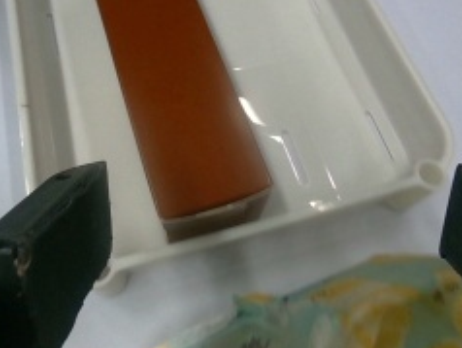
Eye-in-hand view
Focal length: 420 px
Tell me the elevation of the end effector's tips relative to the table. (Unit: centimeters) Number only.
11.3
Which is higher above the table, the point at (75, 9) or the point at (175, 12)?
point at (175, 12)
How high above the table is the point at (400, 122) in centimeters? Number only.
1.6
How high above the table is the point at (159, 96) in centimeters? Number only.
5.8
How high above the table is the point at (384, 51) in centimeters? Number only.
3.3
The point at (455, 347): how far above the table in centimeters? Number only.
4.2
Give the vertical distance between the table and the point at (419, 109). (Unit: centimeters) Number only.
3.4
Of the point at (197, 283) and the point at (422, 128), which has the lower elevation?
point at (197, 283)
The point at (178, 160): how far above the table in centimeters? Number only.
5.8
